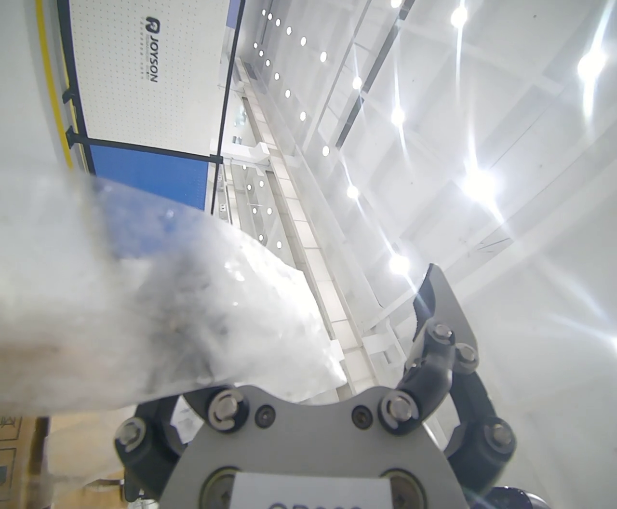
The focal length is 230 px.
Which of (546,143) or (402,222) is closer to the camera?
(546,143)

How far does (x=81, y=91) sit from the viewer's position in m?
1.457

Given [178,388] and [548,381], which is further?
[548,381]

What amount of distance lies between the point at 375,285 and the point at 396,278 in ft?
1.950

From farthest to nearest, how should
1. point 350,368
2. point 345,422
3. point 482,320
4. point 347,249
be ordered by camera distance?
1. point 347,249
2. point 350,368
3. point 482,320
4. point 345,422

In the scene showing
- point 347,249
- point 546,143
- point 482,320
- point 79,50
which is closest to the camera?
point 79,50

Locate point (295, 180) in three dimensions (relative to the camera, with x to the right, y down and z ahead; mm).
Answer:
(-638, -2539, 7824)

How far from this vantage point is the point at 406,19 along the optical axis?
473.4cm

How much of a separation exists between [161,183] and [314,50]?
752.9cm

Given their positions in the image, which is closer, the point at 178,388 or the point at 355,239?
the point at 178,388

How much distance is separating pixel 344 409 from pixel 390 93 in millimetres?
6631

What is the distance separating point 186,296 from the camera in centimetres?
8.8

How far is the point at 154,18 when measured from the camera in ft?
4.289

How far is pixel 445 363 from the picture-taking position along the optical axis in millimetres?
71

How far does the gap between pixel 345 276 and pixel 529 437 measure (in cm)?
463.1

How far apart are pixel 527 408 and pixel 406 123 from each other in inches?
234.33

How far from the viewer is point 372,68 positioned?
214.01 inches

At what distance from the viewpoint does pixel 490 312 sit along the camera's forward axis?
405.4cm

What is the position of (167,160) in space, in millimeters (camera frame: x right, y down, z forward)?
(-1302, -837, 1985)

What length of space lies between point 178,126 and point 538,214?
5.057 m

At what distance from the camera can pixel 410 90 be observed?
191.67 inches

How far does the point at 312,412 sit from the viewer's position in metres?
0.062

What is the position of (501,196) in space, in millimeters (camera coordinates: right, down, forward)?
(3263, -1006, 3883)
